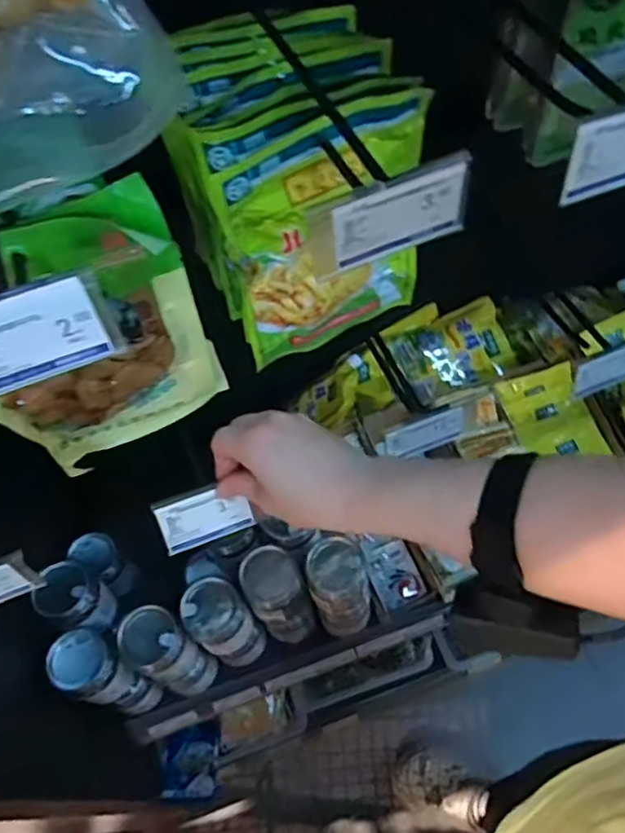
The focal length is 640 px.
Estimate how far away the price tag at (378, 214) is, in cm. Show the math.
Edge pixels: (305, 246), (467, 187)
Physical size ≈ 8.1 cm
Apparent size = sqrt((467 - 305)^2 + (246 - 187)^2) = 172 px
Depth = focal length * physical size / apparent size = 640 * 8.1 / 172 = 30.1 cm
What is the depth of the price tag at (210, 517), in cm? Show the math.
Edge pixels: (160, 532), (246, 499)
Physical size ≈ 6.8 cm
Apparent size = sqrt((246 - 160)^2 + (532 - 499)^2) = 92 px
Depth = focal length * physical size / apparent size = 640 * 6.8 / 92 = 47.3 cm
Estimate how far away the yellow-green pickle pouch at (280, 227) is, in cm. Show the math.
Edge pixels: (206, 184), (431, 102)
Physical size ≈ 16.1 cm
Apparent size = sqrt((431 - 206)^2 + (184 - 102)^2) = 239 px
Depth = focal length * physical size / apparent size = 640 * 16.1 / 239 = 43.1 cm
